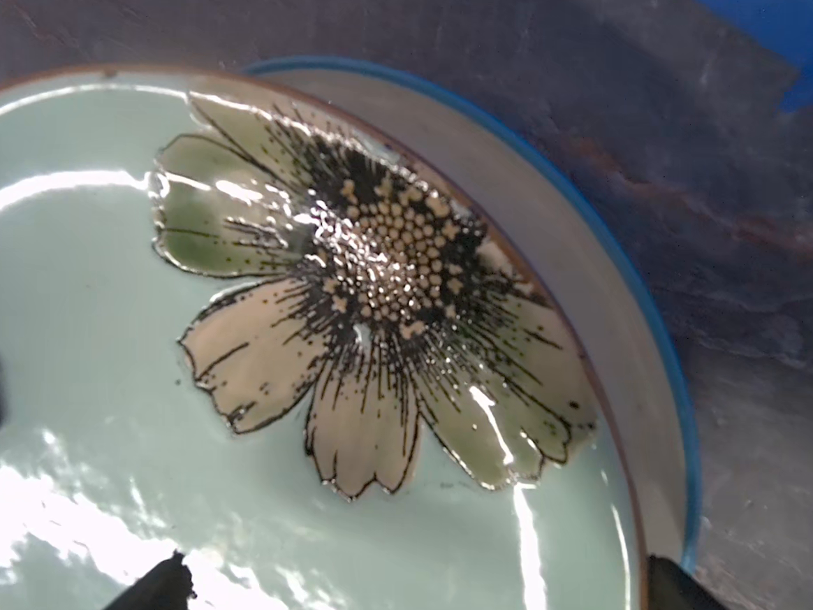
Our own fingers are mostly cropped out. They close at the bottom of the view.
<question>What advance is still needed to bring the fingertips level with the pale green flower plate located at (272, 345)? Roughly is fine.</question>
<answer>3 centimetres</answer>
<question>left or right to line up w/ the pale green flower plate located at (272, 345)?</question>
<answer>Left</answer>
